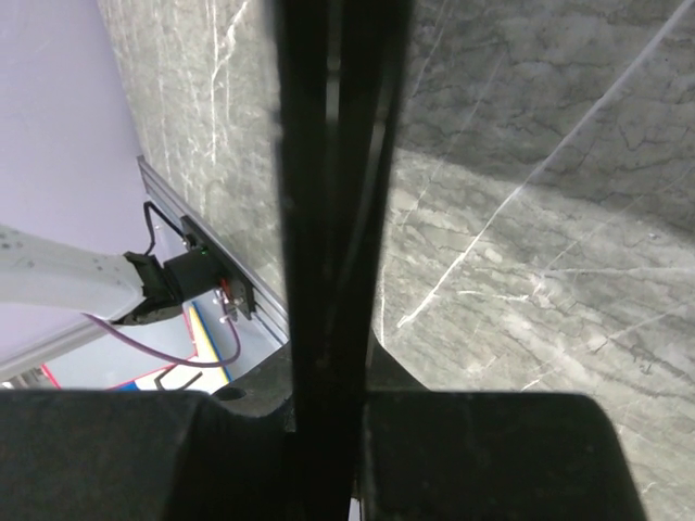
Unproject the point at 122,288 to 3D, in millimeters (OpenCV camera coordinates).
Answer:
(-257, 33, 465)

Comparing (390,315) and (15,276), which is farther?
(15,276)

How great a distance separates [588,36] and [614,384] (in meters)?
0.15

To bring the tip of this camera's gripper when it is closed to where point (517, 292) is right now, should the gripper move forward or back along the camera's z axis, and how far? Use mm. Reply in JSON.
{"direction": "forward", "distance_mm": 68}

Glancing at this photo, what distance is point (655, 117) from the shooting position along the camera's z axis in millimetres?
142

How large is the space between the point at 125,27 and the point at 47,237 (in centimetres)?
39.8

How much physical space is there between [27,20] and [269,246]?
0.48 metres

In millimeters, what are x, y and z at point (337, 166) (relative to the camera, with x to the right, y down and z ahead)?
(-2, -12, 56)

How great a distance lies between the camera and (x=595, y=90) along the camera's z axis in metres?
0.15

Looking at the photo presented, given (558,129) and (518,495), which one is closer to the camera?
(518,495)

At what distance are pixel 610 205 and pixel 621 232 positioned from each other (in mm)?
12

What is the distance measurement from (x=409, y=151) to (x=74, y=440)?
223 millimetres

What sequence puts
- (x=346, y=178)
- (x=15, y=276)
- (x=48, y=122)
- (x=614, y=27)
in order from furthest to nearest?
(x=48, y=122) → (x=15, y=276) → (x=614, y=27) → (x=346, y=178)

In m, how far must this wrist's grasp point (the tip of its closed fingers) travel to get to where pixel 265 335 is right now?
0.45

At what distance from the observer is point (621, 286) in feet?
0.57

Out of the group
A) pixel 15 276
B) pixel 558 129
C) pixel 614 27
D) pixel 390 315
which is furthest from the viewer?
pixel 15 276

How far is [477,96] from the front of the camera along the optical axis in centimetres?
19.0

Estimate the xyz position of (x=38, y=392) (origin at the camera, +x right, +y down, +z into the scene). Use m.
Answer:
(-0.025, 0.011, 0.034)

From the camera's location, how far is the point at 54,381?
32.58 inches

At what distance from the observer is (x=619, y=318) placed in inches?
7.08

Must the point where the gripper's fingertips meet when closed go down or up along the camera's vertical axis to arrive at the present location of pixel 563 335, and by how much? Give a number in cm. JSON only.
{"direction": "down", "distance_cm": 1.9}

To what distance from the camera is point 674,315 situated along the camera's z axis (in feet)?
0.53

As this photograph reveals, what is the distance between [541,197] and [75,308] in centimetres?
45.2

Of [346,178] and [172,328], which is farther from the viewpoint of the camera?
[172,328]

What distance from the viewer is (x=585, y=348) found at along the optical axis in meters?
0.20

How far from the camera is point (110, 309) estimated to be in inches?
18.61

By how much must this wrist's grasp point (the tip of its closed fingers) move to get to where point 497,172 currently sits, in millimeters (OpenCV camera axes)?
(71, -59, 49)
